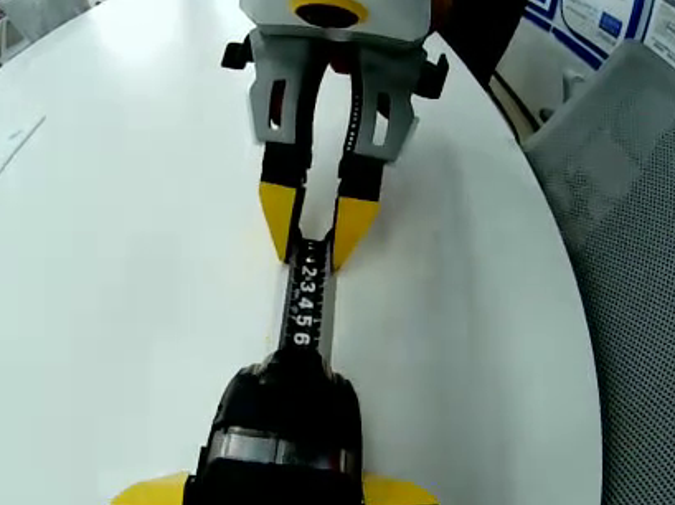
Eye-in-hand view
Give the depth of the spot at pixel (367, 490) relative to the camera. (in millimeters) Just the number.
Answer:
82
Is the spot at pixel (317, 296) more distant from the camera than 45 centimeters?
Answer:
No.
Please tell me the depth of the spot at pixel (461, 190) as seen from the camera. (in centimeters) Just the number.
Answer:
27.6
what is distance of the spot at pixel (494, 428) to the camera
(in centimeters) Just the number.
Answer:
16.3
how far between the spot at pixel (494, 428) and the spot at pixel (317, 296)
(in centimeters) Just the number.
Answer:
12.5
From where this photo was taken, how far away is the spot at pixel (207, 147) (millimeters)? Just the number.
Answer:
276
